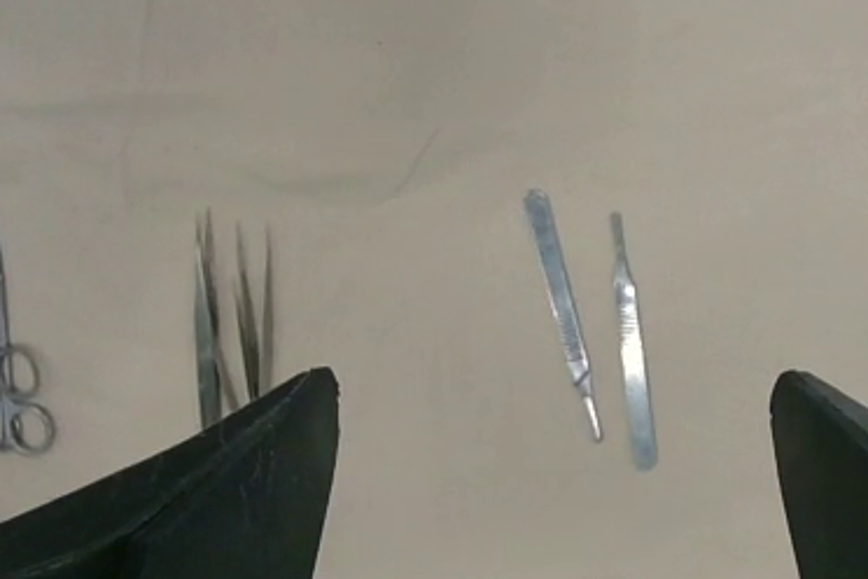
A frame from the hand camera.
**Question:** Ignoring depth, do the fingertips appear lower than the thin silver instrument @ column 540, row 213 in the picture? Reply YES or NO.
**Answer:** YES

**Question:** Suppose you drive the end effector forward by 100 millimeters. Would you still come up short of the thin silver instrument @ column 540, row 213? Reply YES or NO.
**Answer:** YES

